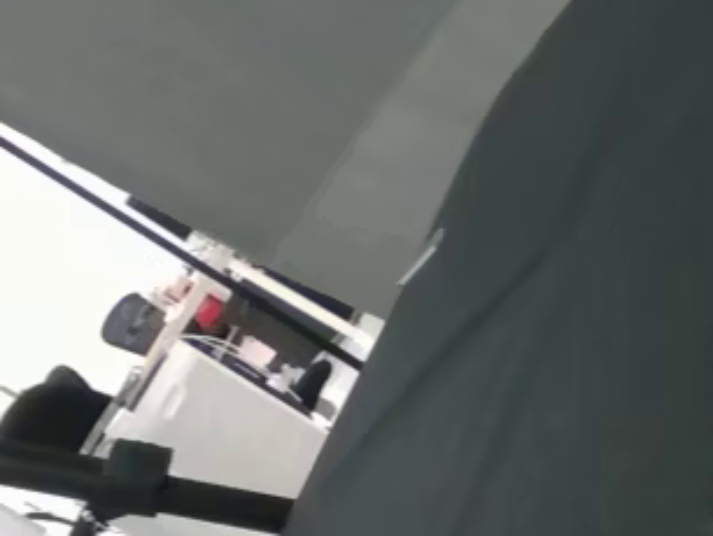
What's the camera depth reading for the surface at (x=434, y=385)?
Options: 55.0 centimetres | 88.0 centimetres
Answer: 55.0 centimetres
Is the surface at (x=259, y=38) nearer to the camera than the surface at (x=57, y=418), or the other way round?
Options: the surface at (x=57, y=418) | the surface at (x=259, y=38)
Answer: the surface at (x=259, y=38)
Distance of the surface at (x=353, y=457) from the lens?
Options: 163.1 centimetres | 61.8 centimetres | 100.4 centimetres | 265.1 centimetres
Answer: 61.8 centimetres
Depth to the surface at (x=138, y=506), please.
Options: 146.9 centimetres | 70.5 centimetres | 33.9 centimetres | 305.8 centimetres
Answer: 70.5 centimetres
